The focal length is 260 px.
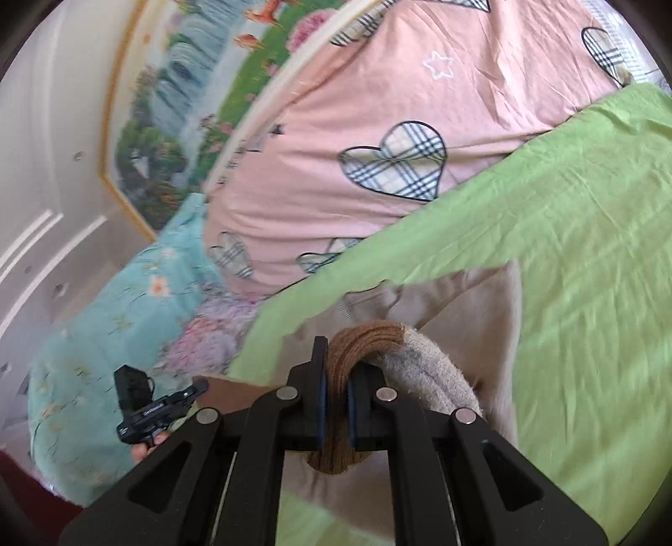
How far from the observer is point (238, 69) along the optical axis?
0.602 metres

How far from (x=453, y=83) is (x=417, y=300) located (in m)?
0.394

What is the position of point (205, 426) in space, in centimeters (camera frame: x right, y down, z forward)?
(-3.9, 4.5, 6.1)

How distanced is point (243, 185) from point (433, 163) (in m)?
0.467

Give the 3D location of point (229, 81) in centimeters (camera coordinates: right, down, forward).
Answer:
(-35.0, -65.8, 63.7)

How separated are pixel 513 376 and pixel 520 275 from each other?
0.115m

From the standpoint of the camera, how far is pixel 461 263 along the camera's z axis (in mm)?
341

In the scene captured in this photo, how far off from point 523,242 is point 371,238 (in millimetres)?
337

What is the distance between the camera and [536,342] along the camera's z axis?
18.1 centimetres

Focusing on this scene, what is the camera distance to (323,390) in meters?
0.089

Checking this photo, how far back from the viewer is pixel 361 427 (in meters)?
0.071

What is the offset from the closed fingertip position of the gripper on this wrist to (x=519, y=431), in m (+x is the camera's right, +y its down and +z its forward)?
(0.148, 0.087, 0.008)

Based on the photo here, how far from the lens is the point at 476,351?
22.3 cm

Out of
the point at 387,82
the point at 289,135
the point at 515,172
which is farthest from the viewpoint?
the point at 289,135

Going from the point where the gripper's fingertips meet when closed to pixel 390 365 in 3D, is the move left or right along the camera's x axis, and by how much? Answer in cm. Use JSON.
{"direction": "right", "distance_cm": 2.7}

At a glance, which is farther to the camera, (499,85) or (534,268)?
(499,85)

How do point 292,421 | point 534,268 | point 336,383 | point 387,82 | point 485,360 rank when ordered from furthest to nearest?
point 387,82 > point 534,268 > point 485,360 > point 336,383 > point 292,421

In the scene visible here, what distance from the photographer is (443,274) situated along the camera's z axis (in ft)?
1.191

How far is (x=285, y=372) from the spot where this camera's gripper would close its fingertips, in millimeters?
380

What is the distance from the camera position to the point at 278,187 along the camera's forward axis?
0.570m

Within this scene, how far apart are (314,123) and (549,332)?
535 millimetres

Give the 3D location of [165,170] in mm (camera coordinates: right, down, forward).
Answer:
(-838, -525, 1013)

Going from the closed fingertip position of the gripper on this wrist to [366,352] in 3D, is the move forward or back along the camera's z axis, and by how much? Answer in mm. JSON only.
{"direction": "back", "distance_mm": 21}

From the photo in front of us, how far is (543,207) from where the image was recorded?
10.02 inches

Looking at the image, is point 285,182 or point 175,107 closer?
point 285,182

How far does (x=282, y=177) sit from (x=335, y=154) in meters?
0.140

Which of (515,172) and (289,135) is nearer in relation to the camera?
(515,172)
